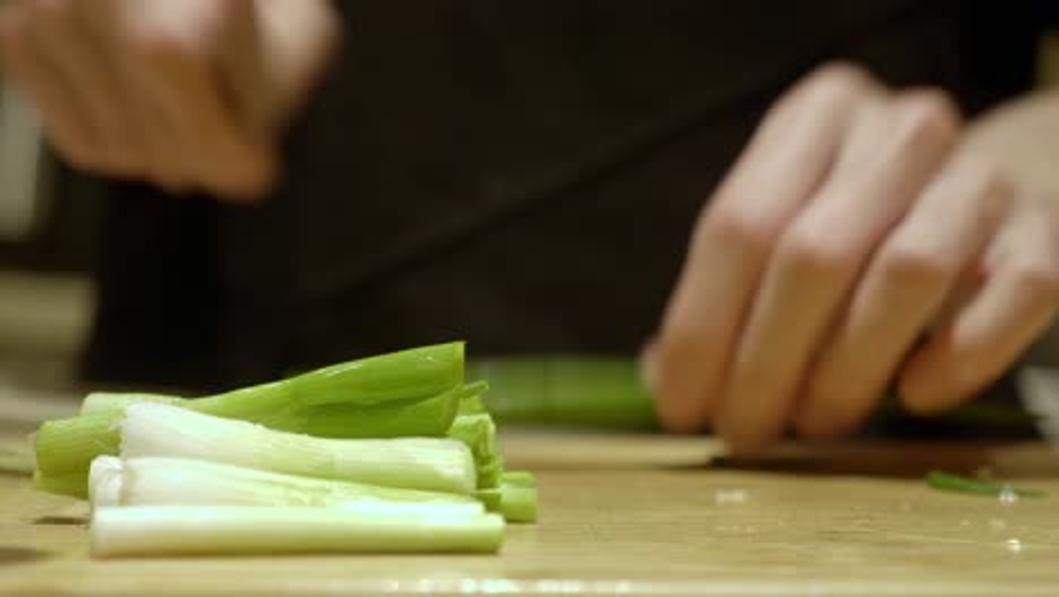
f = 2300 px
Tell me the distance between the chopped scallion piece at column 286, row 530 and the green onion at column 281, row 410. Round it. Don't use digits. five centimetres
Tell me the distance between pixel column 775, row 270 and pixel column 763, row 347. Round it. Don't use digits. two centimetres
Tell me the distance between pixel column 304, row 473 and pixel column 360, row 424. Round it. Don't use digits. two centimetres
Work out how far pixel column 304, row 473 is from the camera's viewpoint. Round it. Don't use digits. forty-three centimetres
